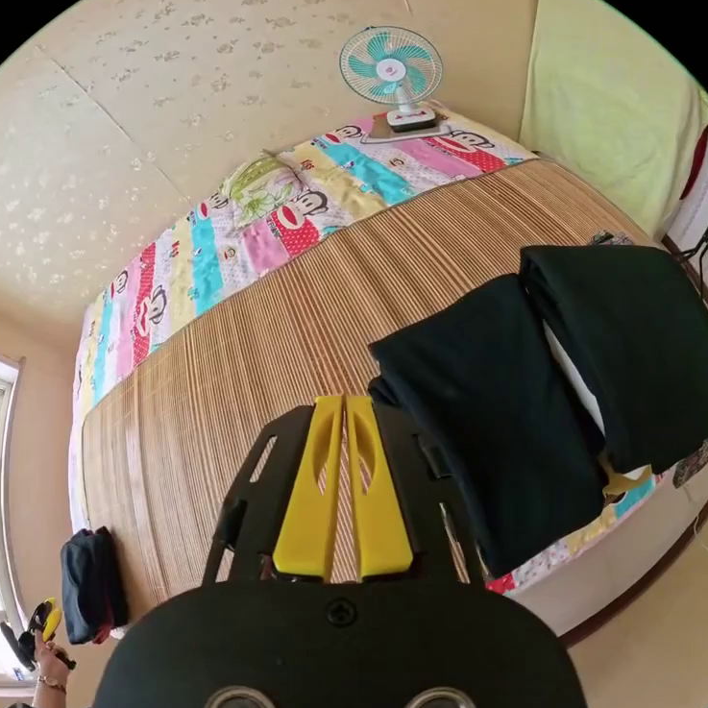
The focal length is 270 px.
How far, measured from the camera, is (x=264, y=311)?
0.713 meters

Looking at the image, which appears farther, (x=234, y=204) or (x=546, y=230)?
(x=234, y=204)

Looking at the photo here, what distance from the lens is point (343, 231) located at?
0.773m

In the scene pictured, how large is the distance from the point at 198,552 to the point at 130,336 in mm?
941

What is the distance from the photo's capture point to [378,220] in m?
0.755

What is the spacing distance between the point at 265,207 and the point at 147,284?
2.209 feet

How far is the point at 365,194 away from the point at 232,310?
577mm

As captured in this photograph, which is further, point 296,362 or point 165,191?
point 165,191

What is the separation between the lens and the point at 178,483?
552 millimetres

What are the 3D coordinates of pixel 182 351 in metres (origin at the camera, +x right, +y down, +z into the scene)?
(-0.546, -0.028, 0.752)

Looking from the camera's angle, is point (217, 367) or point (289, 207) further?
point (289, 207)

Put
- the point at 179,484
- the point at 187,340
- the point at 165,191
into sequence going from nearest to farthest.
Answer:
the point at 179,484 → the point at 187,340 → the point at 165,191

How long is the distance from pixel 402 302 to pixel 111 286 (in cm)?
172.4

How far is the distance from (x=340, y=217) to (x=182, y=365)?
0.676m

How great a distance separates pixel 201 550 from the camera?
0.455 metres

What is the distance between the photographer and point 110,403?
776 mm

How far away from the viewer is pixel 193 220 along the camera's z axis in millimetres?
1150

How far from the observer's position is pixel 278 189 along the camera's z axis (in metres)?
0.973

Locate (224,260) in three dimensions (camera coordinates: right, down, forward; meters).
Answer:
(-0.470, -0.361, 0.907)

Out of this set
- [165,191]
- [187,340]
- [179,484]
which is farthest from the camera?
[165,191]

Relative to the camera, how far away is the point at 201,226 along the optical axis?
109.6 centimetres

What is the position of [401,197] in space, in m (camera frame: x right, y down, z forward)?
(0.152, -0.501, 0.787)

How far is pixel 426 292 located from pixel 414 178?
0.510 m
